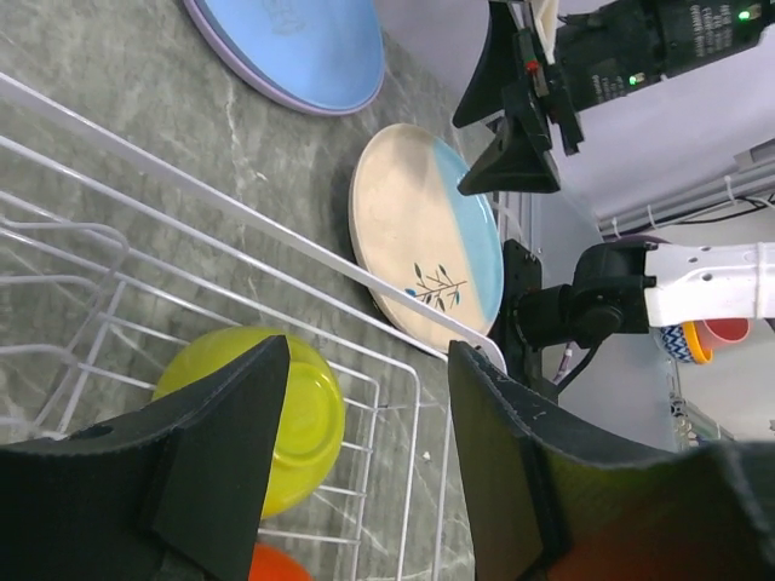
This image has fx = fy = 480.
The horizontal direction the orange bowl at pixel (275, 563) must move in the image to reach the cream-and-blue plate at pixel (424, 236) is right.
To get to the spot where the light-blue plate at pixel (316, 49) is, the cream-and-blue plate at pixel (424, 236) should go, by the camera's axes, 3.7 inches left, 6.5 inches up and 0.1 inches back.
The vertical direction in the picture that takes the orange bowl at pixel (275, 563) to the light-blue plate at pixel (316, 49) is up.
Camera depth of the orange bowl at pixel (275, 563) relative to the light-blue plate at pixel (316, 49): closer.
